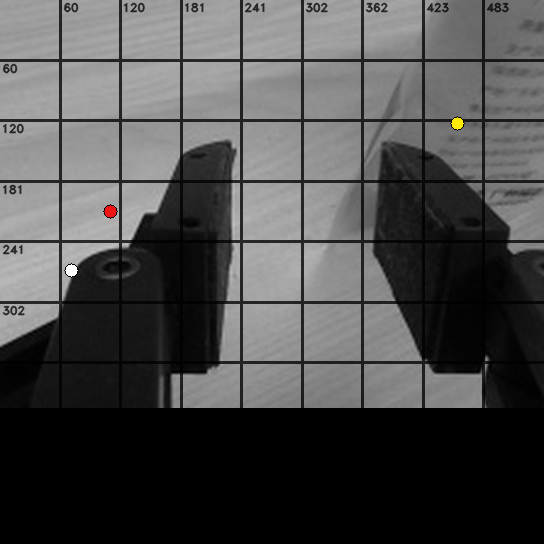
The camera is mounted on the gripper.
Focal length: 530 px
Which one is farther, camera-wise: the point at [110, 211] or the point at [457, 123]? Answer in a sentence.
Given the point at [110, 211] and the point at [457, 123], the farther one from the lens is the point at [110, 211].
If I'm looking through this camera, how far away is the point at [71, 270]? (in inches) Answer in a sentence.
The point at [71, 270] sits 6.4 inches from the camera.
